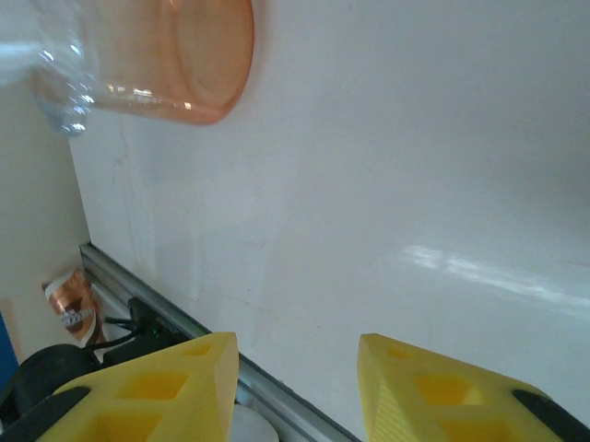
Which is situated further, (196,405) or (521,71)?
(521,71)

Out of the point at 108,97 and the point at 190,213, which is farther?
the point at 190,213

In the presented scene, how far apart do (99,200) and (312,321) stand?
1.237ft

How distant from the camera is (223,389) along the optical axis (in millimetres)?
78

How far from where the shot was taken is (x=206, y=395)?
6.5 cm

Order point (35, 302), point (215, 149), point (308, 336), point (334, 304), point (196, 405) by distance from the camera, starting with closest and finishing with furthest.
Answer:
point (196, 405), point (334, 304), point (308, 336), point (215, 149), point (35, 302)

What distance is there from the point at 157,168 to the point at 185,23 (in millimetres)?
185

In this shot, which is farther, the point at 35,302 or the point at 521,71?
the point at 35,302

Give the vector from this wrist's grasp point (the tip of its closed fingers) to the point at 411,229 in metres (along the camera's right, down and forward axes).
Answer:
(0.051, -0.030, 0.067)

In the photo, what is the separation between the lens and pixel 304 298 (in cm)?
22.5

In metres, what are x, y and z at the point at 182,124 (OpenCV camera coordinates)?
(-0.084, -0.074, 0.276)

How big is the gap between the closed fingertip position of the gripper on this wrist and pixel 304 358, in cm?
15.8

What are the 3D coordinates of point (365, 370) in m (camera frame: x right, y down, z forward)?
(0.017, 0.036, 0.086)

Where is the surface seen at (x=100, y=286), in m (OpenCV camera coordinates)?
(-0.310, 0.106, 0.578)

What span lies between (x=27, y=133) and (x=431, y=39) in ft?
1.937

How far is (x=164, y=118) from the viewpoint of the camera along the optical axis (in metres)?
0.203

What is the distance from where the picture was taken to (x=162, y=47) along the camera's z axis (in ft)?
0.532

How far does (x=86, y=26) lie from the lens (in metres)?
0.137

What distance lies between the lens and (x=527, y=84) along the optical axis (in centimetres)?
11.7

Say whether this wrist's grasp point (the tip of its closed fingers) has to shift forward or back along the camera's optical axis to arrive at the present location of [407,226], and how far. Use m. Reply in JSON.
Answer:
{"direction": "forward", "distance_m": 0.068}

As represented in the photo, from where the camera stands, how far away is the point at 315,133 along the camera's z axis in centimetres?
18.6

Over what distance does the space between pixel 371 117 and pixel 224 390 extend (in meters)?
0.127

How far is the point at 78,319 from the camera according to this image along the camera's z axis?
566 mm

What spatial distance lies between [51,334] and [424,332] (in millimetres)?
648

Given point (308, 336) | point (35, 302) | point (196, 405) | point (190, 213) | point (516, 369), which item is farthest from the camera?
point (35, 302)

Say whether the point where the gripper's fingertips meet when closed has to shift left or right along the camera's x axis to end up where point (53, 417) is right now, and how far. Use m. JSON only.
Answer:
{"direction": "left", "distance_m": 0.038}
